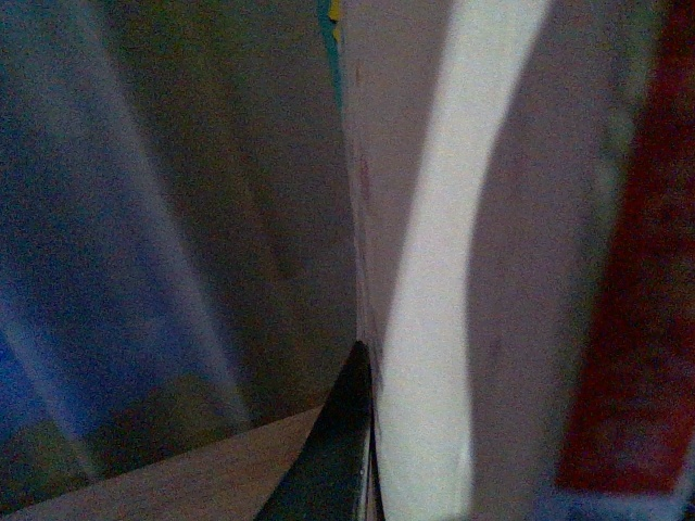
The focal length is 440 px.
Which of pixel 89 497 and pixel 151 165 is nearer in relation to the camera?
pixel 89 497

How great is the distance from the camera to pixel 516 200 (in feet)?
0.202

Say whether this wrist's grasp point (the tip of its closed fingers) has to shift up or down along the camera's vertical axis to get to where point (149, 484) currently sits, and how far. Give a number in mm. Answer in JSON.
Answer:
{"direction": "down", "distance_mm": 125}

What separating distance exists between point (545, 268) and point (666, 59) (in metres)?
0.029

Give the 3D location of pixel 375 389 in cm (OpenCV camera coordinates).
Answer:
(0.5, 2.3, 8.1)

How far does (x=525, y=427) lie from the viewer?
2.65 inches

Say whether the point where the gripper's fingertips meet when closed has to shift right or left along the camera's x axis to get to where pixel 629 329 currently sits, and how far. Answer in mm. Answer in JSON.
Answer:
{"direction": "right", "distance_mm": 30}

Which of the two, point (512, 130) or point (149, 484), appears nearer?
point (512, 130)

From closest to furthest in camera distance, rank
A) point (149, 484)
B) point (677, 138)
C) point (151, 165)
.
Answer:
point (677, 138) → point (149, 484) → point (151, 165)

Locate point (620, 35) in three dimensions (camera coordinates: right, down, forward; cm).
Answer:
(3.3, -2.8, 5.3)

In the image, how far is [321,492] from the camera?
0.059 meters

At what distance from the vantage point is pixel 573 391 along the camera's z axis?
0.209ft

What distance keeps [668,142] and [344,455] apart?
61 mm

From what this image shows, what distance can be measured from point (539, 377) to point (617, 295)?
0.016 metres

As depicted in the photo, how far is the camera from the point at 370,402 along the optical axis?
0.075m

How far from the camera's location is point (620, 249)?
58mm

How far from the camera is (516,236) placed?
62 millimetres

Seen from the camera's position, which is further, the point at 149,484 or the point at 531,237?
the point at 149,484

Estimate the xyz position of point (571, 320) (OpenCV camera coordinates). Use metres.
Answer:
(0.032, 0.008, 0.062)

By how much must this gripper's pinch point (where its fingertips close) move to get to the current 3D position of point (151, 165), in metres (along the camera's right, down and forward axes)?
(-0.172, -0.106, 0.259)

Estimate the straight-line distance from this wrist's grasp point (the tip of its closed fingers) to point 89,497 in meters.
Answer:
0.295

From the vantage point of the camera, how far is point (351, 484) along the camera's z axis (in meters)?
0.061

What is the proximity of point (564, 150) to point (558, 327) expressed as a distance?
0.082 ft

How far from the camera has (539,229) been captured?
0.061 m

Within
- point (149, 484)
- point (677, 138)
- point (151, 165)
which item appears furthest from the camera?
point (151, 165)

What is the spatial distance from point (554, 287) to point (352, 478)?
40mm

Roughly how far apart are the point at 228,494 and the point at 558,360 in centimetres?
25.4
